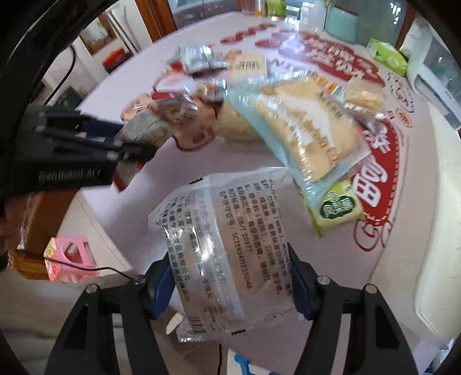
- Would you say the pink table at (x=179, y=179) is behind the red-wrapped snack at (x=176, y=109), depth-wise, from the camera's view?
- yes
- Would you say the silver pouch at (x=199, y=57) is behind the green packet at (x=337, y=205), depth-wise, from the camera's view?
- yes
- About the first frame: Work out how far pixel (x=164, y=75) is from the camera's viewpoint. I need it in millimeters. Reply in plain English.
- It's about 265 millimeters away.
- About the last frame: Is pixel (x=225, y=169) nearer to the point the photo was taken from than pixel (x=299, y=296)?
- no
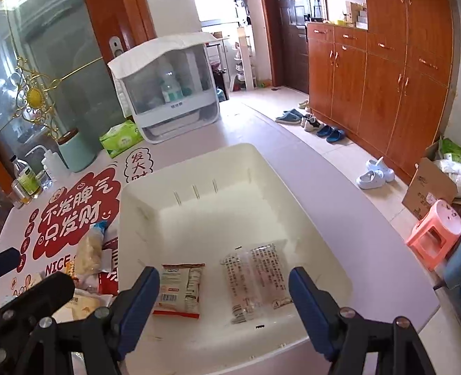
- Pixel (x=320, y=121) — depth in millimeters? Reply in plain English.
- Estimated at 1897 millimeters.
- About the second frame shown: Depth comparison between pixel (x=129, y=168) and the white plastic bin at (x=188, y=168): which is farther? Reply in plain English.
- Pixel (x=129, y=168), it's more distant.
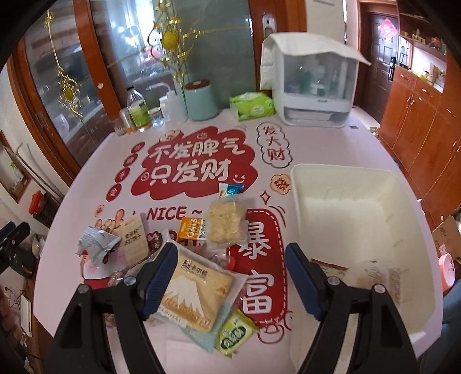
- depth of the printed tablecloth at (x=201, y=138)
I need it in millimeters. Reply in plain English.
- Roughly 488 millimeters.
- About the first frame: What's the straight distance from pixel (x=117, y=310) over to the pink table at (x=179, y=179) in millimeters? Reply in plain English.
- roughly 148 millimeters
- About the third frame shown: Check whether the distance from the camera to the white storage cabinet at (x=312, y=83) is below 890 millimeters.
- yes
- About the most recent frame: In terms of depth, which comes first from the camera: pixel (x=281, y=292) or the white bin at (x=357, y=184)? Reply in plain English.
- pixel (x=281, y=292)
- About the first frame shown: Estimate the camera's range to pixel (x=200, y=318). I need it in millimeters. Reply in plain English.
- 85 millimeters.
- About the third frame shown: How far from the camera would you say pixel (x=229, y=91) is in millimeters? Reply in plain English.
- I'd say 585 millimeters.
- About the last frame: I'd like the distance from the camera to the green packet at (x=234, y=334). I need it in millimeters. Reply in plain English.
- That's 181 millimeters.
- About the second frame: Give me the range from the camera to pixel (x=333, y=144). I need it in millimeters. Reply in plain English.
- I'd say 1659 millimeters.
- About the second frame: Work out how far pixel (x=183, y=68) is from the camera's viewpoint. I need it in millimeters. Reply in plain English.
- Its depth is about 495 millimeters.
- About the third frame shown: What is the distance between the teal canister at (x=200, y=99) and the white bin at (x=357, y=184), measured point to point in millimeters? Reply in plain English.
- 498 millimeters
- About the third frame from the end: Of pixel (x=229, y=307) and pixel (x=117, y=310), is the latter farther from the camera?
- no
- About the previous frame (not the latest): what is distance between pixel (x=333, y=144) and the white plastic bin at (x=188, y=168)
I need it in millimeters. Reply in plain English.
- Looks like 1653 millimeters.
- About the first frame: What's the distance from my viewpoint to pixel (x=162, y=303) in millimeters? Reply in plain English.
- The depth is 71 millimeters.
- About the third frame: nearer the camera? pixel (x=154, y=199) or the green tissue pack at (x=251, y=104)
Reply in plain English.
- That would be pixel (x=154, y=199).
